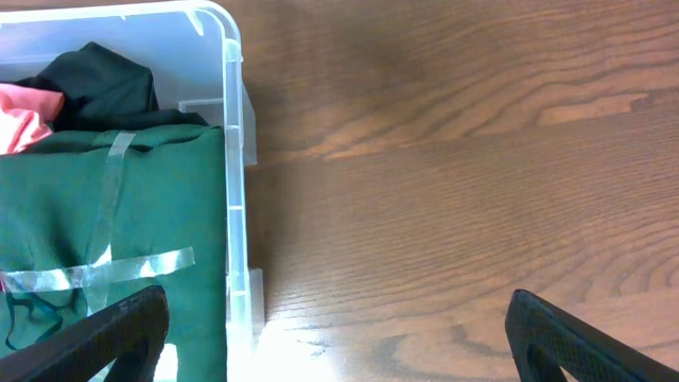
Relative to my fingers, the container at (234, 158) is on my left.
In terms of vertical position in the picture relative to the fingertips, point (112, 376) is further down.
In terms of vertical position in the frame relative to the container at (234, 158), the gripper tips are further down.
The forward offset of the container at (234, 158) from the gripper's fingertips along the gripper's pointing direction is 13 cm.
